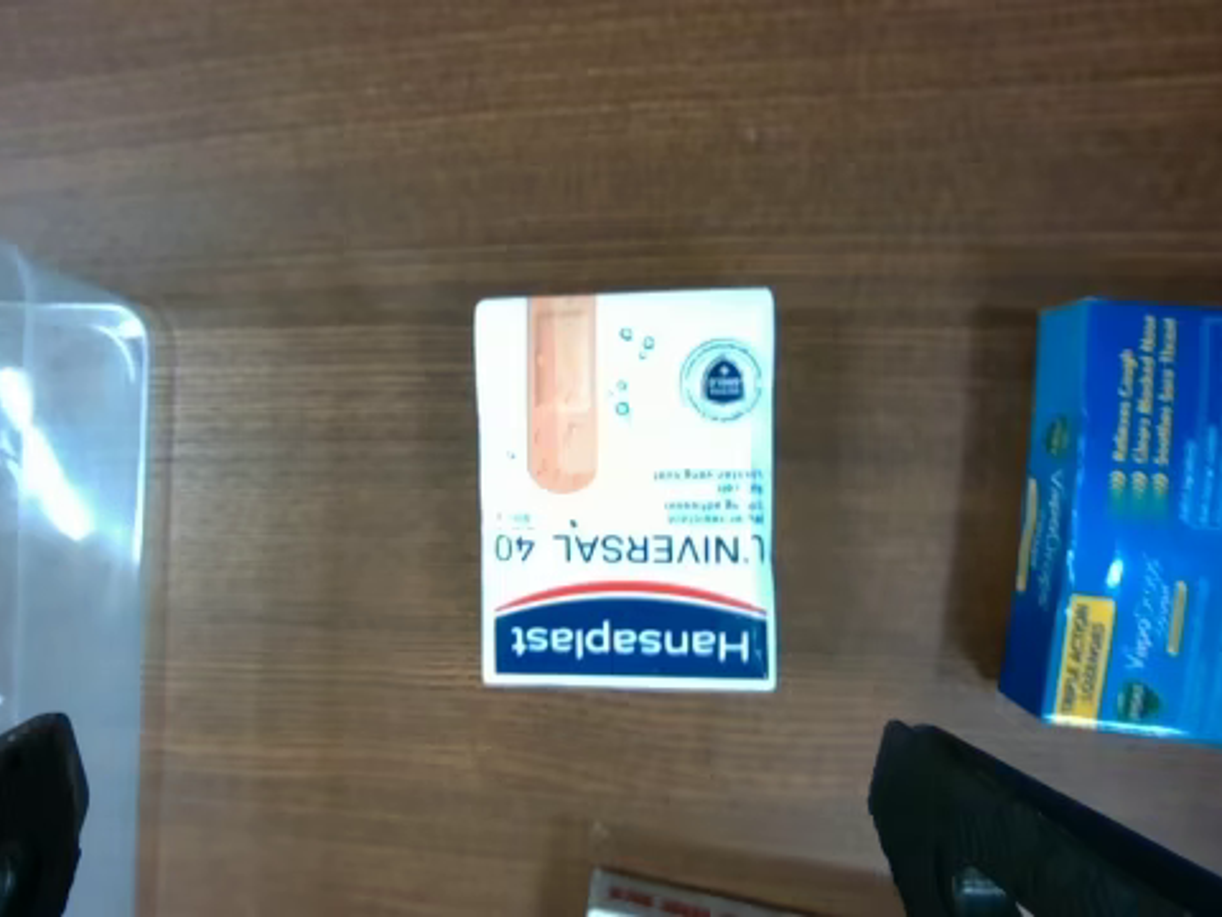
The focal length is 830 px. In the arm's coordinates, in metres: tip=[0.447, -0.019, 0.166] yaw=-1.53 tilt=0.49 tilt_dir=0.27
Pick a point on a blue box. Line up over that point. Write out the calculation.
Blue box: pixel (1164, 607)
Going straight down, the gripper lands at: (560, 601)
Offset right in the picture ~ 0.160 m
Offset up in the picture ~ 0.001 m
Picture right, in the arm's axes = (cos(yaw), sin(yaw)) = (cos(-1.53), sin(-1.53)) = (0.041, -0.999)
Picture up, in the arm's axes = (-sin(yaw), cos(yaw)) = (0.999, 0.041)
Move = offset right * picture right + offset up * picture up = 0.160 * (0.041, -0.999) + 0.001 * (0.999, 0.041) = (0.008, -0.160) m
Target = tip + move = (0.447, -0.019) + (0.008, -0.160) = (0.455, -0.179) m
Length of the move = sqrt(0.008**2 + (-0.160)**2) = 0.160 m
Lined up before moving (within 0.02 m)? 0.160 >= 0.02, so no
